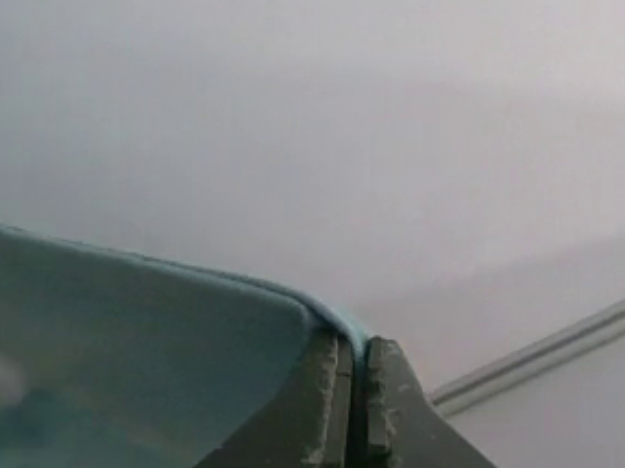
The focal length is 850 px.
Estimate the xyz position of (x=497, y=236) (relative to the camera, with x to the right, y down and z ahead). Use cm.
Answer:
(17.2, 0.2, 77.8)

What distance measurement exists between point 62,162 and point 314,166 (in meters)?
0.178

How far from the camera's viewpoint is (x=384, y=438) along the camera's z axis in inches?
3.67

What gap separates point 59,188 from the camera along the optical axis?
602mm

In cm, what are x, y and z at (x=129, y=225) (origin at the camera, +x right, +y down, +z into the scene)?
(-13.7, -0.6, 65.1)

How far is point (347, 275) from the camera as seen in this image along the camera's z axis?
2.544ft

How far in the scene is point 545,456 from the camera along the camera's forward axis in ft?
3.156

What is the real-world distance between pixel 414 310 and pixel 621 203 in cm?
22.9

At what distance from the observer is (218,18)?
507mm

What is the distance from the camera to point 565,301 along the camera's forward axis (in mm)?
921

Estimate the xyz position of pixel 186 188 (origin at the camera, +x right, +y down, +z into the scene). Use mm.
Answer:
(-91, -33, 629)

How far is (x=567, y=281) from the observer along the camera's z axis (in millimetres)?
883

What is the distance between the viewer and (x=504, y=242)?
0.787 m

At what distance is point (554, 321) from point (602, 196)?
23.6cm

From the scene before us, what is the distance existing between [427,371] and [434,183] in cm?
36.4

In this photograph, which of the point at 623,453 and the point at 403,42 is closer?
the point at 403,42

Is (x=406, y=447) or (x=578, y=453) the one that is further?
(x=578, y=453)

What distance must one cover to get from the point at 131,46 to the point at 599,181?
431mm

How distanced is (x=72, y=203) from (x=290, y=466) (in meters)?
0.560

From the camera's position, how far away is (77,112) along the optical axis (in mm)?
546

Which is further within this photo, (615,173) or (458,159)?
(615,173)

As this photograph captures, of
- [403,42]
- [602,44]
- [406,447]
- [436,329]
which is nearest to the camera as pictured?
[406,447]

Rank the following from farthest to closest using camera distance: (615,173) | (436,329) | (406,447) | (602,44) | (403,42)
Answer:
(436,329)
(615,173)
(602,44)
(403,42)
(406,447)
